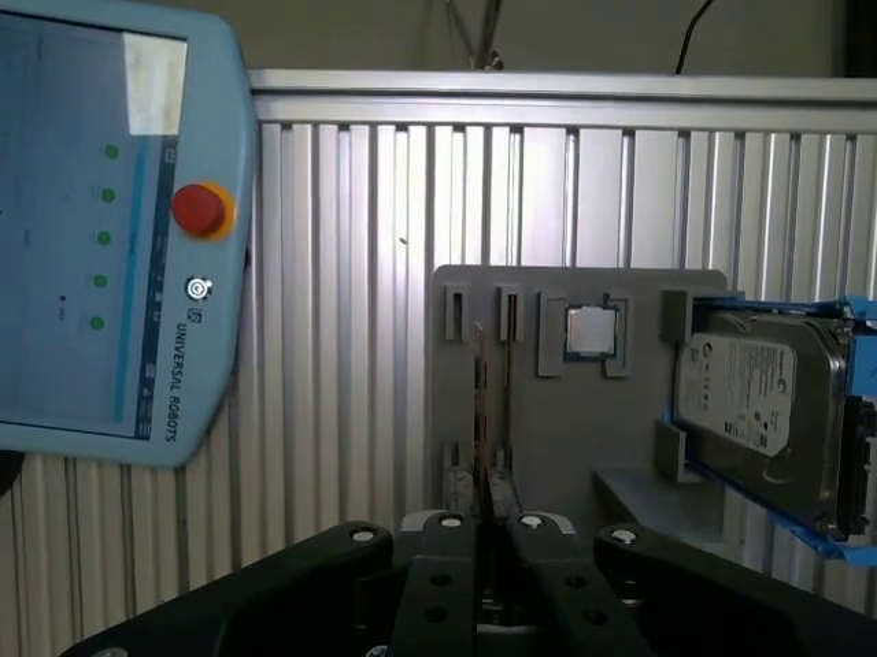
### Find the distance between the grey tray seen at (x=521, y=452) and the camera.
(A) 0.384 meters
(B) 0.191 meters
(A)

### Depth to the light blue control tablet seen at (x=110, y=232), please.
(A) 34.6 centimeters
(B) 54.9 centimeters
(A)

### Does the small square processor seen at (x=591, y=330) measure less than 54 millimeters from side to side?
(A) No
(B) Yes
(B)

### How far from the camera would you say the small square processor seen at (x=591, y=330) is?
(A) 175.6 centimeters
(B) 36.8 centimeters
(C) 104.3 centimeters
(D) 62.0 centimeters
(B)

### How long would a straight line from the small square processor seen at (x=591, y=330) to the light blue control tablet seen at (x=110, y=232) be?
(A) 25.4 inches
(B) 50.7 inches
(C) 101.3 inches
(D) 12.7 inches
(D)

